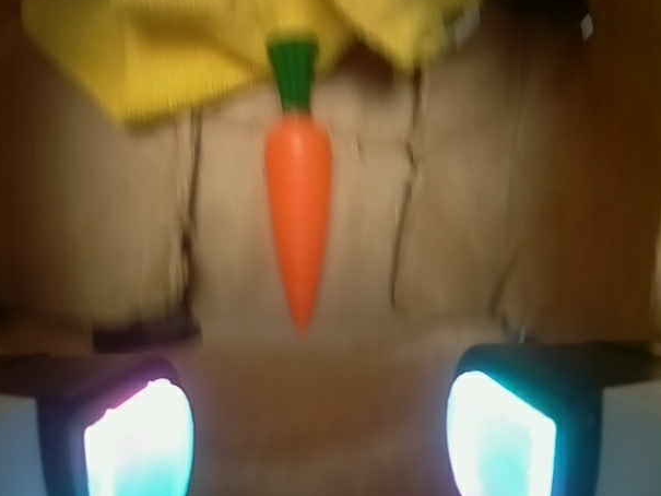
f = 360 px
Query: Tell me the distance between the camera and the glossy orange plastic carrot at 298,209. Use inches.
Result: About 6in
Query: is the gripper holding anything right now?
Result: no, there's nothing between the gripper's fingers.
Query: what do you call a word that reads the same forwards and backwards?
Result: it's called a palindrome.
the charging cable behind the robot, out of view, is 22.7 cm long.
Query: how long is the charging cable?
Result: the charging cable is 22.7 cm long.
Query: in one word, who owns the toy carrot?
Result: unknown
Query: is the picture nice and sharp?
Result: no, it's pretty blurry and soft all over.
